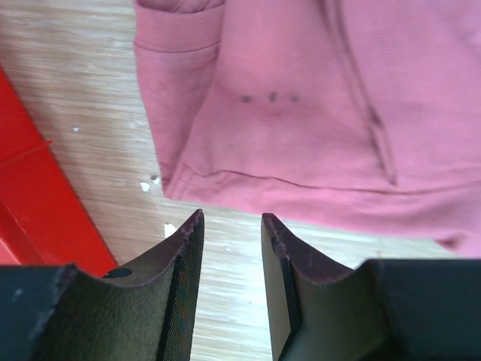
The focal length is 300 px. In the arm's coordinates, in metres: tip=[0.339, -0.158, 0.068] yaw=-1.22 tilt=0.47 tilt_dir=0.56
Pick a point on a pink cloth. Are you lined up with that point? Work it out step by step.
Pink cloth: pixel (328, 113)
Going straight down, the gripper lands at: (244, 175)
Offset right in the picture ≈ 0.050 m
Offset up in the picture ≈ 0.043 m
Picture right, in the arm's axes = (cos(yaw), sin(yaw)) = (cos(-1.22), sin(-1.22)) = (0.344, -0.939)
Picture up, in the arm's axes = (-sin(yaw), cos(yaw)) = (0.939, 0.344)
Move = offset right · picture right + offset up · picture up = 0.050 · (0.344, -0.939) + 0.043 · (0.939, 0.344) = (0.058, -0.032) m
Target = tip + move = (0.339, -0.158) + (0.058, -0.032) = (0.397, -0.190) m
Length of the move = √(0.058² + (-0.032)²) = 0.066 m
Lined up (within 0.02 m)? 0.066 ≥ 0.02, so no
